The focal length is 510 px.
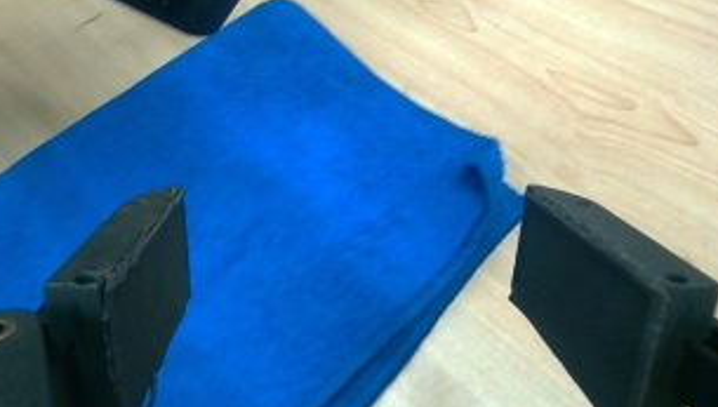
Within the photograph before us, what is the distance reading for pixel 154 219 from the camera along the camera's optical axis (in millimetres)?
82

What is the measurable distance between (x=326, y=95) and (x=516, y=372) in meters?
0.12

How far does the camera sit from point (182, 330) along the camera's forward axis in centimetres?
16.2

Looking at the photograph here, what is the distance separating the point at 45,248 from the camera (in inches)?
6.66

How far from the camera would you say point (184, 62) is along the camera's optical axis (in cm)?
20.7

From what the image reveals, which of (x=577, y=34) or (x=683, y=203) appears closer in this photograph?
(x=683, y=203)

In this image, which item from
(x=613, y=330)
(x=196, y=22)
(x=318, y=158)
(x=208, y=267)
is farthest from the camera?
(x=318, y=158)

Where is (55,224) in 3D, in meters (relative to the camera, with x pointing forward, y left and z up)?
(0.174, 0.109, -0.008)

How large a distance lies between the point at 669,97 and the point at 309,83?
147 mm

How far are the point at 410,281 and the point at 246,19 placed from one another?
130 millimetres

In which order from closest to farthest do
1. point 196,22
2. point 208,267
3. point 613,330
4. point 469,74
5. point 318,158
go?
point 613,330, point 196,22, point 208,267, point 318,158, point 469,74

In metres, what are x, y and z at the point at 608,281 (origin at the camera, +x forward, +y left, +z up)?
(0.079, -0.036, -0.011)

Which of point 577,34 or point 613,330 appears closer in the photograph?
point 613,330

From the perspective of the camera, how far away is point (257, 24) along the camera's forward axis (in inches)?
8.38

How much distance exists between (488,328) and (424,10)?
15.3 centimetres

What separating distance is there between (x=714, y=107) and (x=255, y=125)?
18.4cm

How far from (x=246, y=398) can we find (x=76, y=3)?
8.57 inches

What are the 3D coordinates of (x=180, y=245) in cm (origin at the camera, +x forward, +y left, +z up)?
(9.2, 3.3, -0.8)

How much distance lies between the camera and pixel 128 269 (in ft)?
0.23

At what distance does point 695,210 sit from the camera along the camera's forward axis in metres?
0.19

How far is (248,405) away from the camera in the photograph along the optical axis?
0.15 meters

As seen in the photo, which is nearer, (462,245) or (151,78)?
(462,245)

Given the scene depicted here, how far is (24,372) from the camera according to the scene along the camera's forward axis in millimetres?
54
